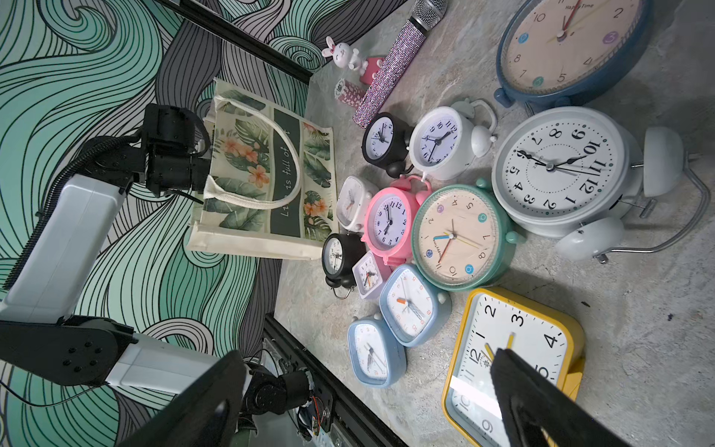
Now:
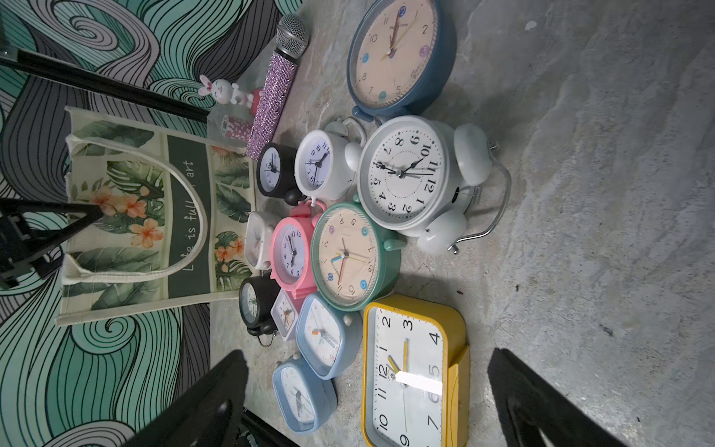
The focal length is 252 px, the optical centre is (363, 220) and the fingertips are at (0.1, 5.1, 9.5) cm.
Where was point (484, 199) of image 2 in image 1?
[651, 213]
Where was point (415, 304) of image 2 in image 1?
[528, 302]
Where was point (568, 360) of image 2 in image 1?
out of view
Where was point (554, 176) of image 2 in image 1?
out of view
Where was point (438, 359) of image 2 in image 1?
[551, 362]
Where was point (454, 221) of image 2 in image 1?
[614, 229]
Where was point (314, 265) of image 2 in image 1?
[414, 239]
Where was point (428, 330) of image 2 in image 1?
[543, 332]
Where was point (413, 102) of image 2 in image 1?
[579, 94]
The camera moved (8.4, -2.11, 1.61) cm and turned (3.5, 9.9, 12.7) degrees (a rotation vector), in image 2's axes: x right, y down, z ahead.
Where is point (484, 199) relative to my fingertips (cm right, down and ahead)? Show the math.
Same point in image 1: (651, 213)
Lens distortion: small
With the camera's turn undone = (651, 213) rotated by (-3.5, -9.9, -12.7) degrees = (560, 179)
Parallax in x = 560 - 484 = 76 px
Pixels from centre = 560 - 363 = 197 px
Depth = (focal length * move right - pixels from centre * move ahead) / parallax = (252 * 8.4 - 197 * 1.61) / 76 = (2116.8 - 317.17) / 76 = 1799.63 / 76 = 23.7 cm
Right of the camera = (x - centre x) * depth / focal length = (484 - 363) * 23.7 / 252 = 11.4 cm
Down from the camera = (y - centre y) * depth / focal length = (199 - 220) * 23.7 / 252 = -2.0 cm
From the fingertips = (right, down, depth) - fingertips = (11.4, -2.0, 23.7) - (0.1, 5.1, 9.5) = (11.3, -7.1, 14.2) cm
If I closed now, would that point be between the fingertips? no
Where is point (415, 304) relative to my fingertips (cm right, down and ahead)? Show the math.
Same point in image 1: (528, 302)
Lens distortion: small
With the camera's turn undone = (528, 302) rotated by (-3.5, -9.9, -12.7) degrees = (488, 280)
Parallax in x = 488 - 415 = 73 px
Pixels from centre = 488 - 363 = 125 px
Depth = (focal length * move right - pixels from centre * move ahead) / parallax = (252 * 8.4 - 125 * 1.61) / 73 = (2116.8 - 201.25) / 73 = 1915.55 / 73 = 26.2 cm
Right of the camera: about 5.4 cm
Down from the camera: about 8.2 cm
From the fingertips = (right, down, depth) - fingertips = (5.4, 8.2, 26.2) - (0.1, 5.1, 9.5) = (5.3, 3.1, 16.7) cm
If I closed now, would that point be between the fingertips? no
